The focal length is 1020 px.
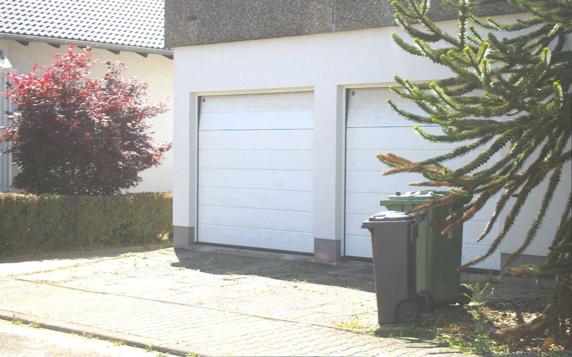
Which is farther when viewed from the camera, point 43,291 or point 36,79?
point 36,79

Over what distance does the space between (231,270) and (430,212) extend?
15.0 feet

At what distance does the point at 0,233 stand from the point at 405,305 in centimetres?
786

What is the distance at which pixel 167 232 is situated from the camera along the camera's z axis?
56.9ft

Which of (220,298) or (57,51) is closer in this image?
(220,298)

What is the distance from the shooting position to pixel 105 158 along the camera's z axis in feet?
54.8

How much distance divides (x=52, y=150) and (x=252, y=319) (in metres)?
8.54

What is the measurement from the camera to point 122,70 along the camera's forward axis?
2116cm

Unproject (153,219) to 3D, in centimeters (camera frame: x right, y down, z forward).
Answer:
(-218, 74, 1702)

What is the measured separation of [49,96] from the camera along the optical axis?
54.3 feet

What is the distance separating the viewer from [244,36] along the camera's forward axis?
13.6 metres

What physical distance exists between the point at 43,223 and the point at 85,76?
2731mm

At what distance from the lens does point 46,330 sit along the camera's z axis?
8988 millimetres

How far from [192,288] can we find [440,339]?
11.1ft

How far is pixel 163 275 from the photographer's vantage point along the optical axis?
12.0 m

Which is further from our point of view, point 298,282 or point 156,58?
point 156,58

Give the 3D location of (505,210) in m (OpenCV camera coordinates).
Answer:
(1.97, 0.31, 9.07)

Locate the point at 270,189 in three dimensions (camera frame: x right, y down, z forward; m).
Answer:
(-0.18, 0.20, 13.56)

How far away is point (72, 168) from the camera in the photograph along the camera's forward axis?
1709 centimetres

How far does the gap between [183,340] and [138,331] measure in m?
0.59

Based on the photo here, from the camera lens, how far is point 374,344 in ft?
26.4

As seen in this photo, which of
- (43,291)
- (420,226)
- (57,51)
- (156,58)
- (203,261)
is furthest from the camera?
(156,58)

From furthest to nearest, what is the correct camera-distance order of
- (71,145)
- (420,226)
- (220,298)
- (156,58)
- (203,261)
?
1. (156,58)
2. (71,145)
3. (203,261)
4. (220,298)
5. (420,226)
